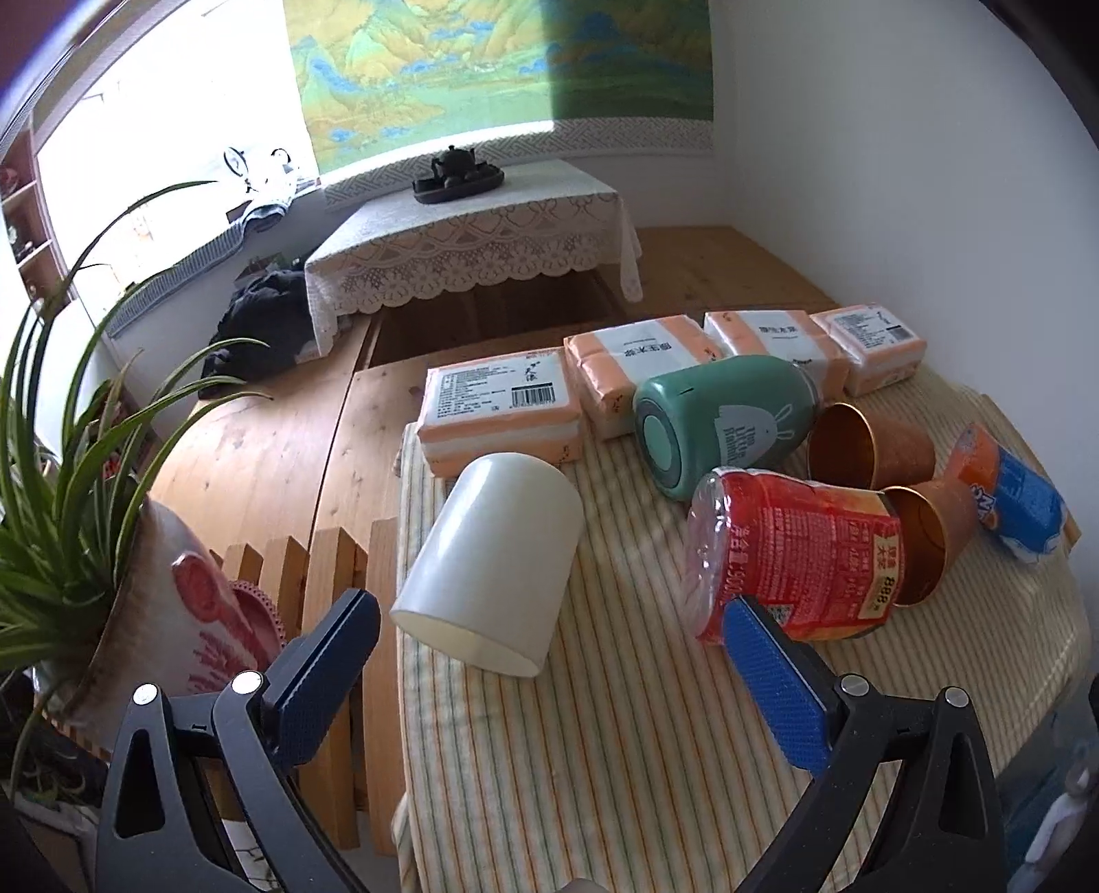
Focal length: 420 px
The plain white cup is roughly 0.068 m across.
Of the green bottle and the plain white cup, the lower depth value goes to the plain white cup.
